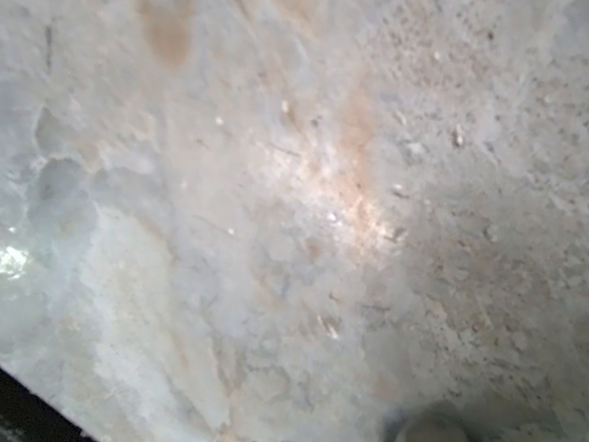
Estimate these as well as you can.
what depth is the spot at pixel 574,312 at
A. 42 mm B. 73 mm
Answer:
B
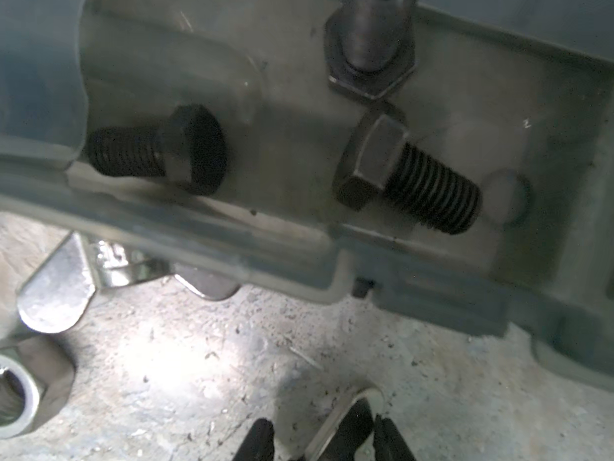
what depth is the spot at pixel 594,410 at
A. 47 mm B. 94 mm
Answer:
B
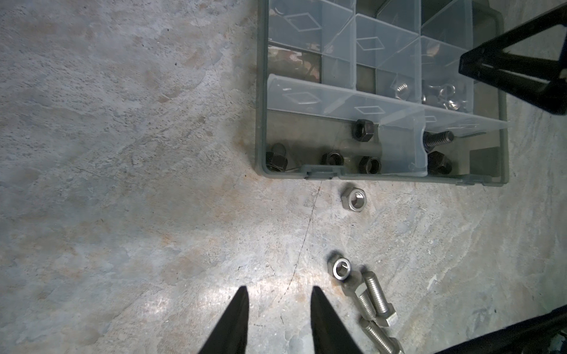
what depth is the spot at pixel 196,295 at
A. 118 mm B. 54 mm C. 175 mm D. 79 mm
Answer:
C
